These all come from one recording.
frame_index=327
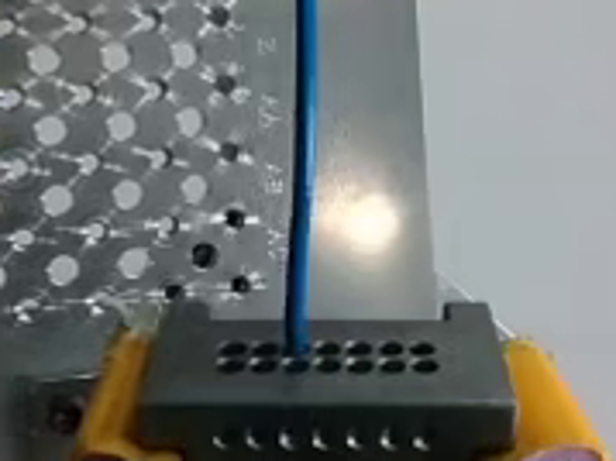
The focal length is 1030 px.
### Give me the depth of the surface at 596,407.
~37.1 cm.

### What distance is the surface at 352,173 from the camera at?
~31.6 cm.

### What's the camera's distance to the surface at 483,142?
~34.8 cm.

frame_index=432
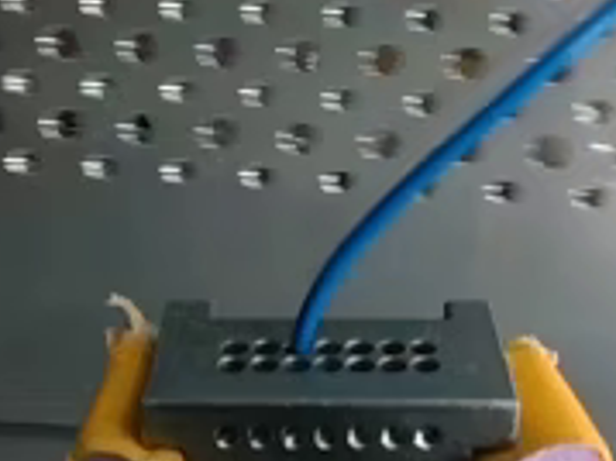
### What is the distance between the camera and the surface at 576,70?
~24.4 cm.

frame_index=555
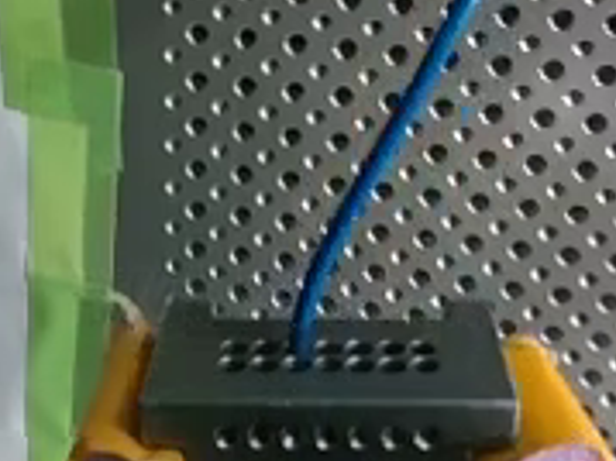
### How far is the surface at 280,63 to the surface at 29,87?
~10.9 cm.

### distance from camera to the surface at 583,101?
~40.0 cm.

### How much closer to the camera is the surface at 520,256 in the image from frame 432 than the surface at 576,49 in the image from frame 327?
10.1 cm.

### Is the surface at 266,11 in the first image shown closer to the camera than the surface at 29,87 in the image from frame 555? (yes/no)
Yes.

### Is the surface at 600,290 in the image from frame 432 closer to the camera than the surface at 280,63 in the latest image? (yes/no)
Yes.

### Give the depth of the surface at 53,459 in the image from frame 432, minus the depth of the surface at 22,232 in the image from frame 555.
-20.1 cm.

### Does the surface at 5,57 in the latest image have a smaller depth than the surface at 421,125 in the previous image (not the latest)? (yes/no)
No.

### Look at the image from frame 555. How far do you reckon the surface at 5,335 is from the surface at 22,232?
~6.1 cm.

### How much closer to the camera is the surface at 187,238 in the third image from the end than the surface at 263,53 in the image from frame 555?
10.7 cm.

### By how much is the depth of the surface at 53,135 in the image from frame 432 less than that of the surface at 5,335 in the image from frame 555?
24.3 cm.

